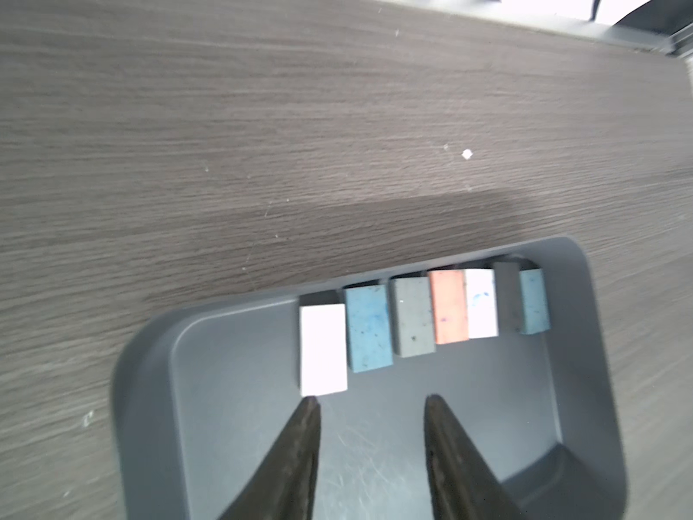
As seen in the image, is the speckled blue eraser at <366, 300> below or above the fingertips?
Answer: In the image, the speckled blue eraser at <366, 300> is above the fingertips.
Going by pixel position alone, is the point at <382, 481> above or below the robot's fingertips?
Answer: The point at <382, 481> appears below the robot's fingertips in the image.
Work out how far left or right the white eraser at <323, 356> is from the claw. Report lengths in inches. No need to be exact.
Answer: Left 1 inch.
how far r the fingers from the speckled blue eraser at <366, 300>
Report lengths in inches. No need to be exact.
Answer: About 3 inches.
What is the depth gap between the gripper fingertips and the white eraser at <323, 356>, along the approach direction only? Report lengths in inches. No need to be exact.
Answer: About 2 inches.
